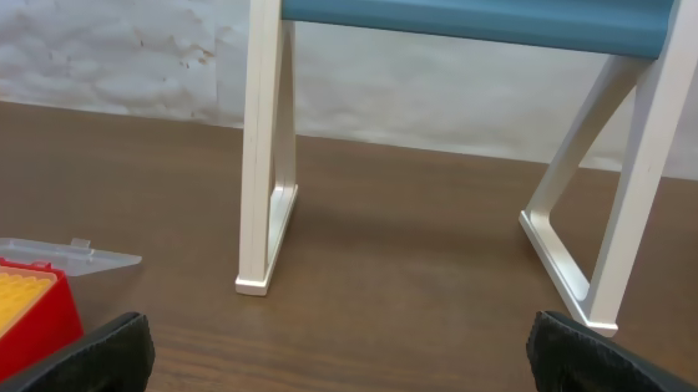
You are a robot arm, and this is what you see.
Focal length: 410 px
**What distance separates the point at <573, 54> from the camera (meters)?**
0.565 meters

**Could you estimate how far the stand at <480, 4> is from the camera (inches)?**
10.9 inches

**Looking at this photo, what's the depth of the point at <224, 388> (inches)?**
10.6 inches

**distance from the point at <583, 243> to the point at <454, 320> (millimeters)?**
215 millimeters

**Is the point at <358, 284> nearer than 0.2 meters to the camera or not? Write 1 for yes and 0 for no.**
0

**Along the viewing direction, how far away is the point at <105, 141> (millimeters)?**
547 millimeters

